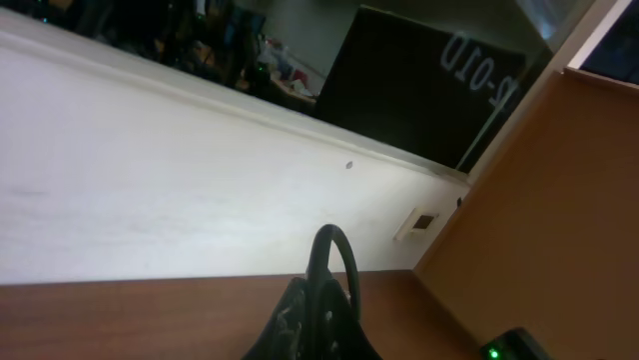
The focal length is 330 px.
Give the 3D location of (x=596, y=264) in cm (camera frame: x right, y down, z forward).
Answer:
(69.2, 20.9, 80.3)

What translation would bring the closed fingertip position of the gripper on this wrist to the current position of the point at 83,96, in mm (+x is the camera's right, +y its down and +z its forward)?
(-304, -142, 318)

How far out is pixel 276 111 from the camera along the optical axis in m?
0.597

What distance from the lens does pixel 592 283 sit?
80.4 centimetres

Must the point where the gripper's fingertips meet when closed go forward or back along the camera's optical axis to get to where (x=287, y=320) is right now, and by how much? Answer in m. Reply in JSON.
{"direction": "back", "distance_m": 0.027}

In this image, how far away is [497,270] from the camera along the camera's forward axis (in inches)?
38.67

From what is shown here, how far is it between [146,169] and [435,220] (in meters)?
0.883

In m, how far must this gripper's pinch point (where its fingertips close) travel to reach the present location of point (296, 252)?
0.725

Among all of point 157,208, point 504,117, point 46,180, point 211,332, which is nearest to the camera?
point 46,180

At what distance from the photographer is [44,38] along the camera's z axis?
0.379 meters

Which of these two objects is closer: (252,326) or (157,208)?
(157,208)

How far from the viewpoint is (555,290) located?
0.862 meters

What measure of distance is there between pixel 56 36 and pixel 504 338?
693 mm

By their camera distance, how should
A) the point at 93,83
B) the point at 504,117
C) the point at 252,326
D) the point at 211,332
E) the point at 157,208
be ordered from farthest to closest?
the point at 504,117 > the point at 252,326 > the point at 211,332 > the point at 157,208 > the point at 93,83

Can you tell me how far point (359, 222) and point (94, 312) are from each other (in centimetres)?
59.5

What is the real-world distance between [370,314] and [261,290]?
0.311m

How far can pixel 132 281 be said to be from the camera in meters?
0.602

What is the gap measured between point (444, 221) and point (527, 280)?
0.963ft

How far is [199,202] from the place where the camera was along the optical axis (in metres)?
0.587

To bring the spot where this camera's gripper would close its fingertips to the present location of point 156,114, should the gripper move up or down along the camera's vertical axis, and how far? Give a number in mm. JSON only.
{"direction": "up", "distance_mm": 130}

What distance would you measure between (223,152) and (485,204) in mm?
858

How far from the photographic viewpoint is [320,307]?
0.075 metres

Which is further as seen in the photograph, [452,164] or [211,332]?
[452,164]

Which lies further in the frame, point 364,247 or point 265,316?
point 364,247

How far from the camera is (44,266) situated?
0.508 m

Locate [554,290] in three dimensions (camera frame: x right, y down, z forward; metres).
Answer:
(0.632, 0.295, 0.864)

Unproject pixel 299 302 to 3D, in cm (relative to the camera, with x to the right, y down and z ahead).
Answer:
(-0.5, 2.8, 7.6)
